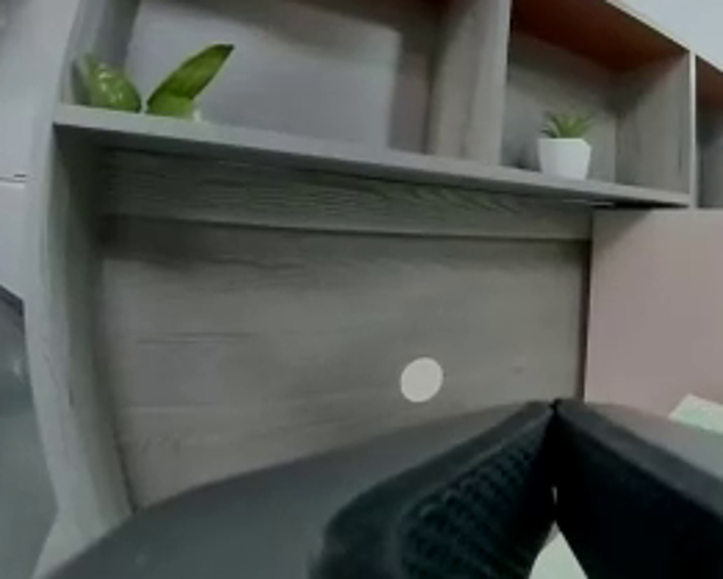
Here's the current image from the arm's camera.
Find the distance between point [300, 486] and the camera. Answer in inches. 3.4
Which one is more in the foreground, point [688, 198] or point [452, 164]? point [452, 164]
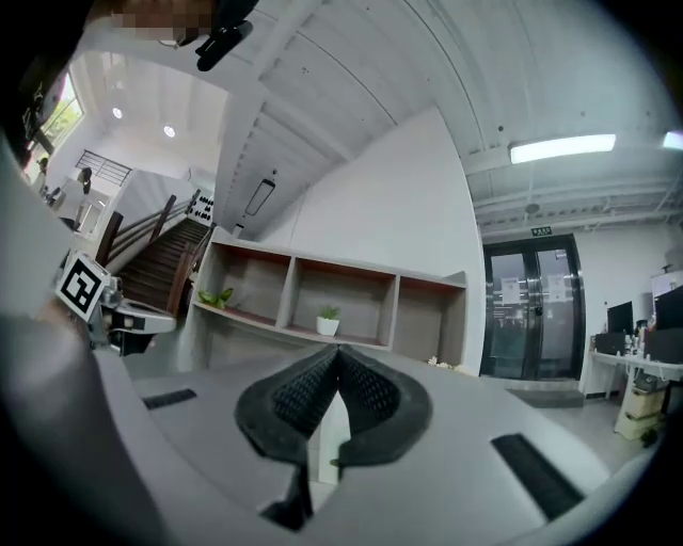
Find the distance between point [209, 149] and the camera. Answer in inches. 104.2
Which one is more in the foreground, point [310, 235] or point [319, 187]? point [310, 235]
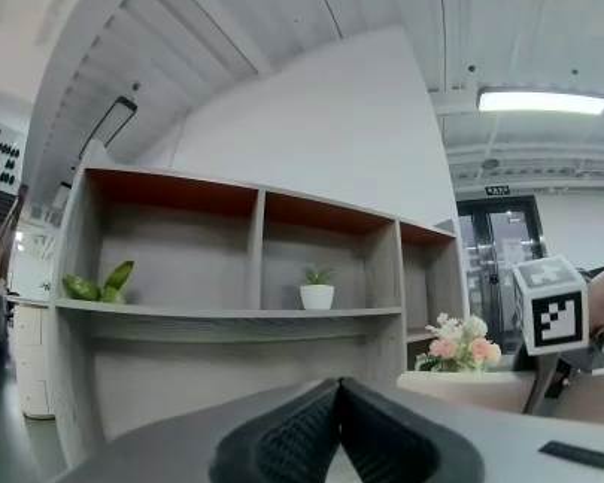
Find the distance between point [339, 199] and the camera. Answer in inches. 37.7
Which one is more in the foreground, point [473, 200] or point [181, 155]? point [181, 155]
